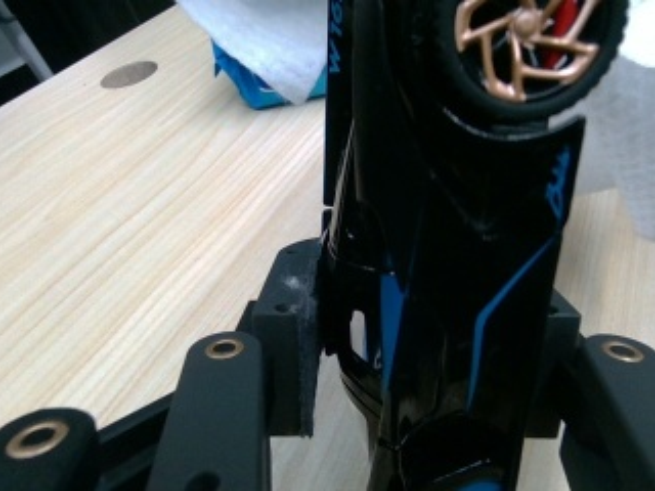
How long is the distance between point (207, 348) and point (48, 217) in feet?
0.800

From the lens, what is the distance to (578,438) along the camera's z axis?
2.69 inches

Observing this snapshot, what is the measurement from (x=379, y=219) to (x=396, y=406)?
0.101 ft

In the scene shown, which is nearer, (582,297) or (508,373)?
(508,373)

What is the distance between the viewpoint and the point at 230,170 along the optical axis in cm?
26.6

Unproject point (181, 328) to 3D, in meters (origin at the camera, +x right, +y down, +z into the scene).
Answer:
(-0.062, 0.035, 0.192)

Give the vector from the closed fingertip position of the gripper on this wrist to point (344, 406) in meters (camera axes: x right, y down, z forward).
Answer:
(-0.011, 0.049, 0.043)

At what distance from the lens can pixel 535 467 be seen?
0.427 ft

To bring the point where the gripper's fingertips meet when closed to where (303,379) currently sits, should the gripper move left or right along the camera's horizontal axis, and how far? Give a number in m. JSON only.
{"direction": "left", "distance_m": 0.021}

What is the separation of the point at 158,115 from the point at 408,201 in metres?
0.314

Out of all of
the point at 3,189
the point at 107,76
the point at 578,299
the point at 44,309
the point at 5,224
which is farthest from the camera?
the point at 107,76

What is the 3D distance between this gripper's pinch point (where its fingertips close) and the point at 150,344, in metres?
0.124

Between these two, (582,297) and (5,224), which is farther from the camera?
(5,224)

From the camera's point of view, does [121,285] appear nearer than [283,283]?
No

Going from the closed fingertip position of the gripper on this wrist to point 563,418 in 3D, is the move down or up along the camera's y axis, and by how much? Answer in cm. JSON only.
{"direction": "down", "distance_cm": 2.2}

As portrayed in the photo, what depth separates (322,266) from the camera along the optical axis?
90 millimetres

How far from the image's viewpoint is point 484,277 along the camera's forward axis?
6.0 cm

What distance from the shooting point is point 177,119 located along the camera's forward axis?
1.051 feet

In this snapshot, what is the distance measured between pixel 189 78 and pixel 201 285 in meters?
0.225

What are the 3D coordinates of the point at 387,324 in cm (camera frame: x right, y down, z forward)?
(0.9, 1.2, 6.9)

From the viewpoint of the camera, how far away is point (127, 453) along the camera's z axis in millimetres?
66

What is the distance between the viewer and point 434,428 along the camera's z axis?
7.1cm

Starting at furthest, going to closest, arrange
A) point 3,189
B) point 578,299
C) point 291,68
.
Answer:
point 3,189
point 578,299
point 291,68

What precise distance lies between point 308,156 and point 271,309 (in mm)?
197

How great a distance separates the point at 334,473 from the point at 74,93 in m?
0.382

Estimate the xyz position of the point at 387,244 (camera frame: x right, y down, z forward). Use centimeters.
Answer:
(0.9, 0.0, 6.5)

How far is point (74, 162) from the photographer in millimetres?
303
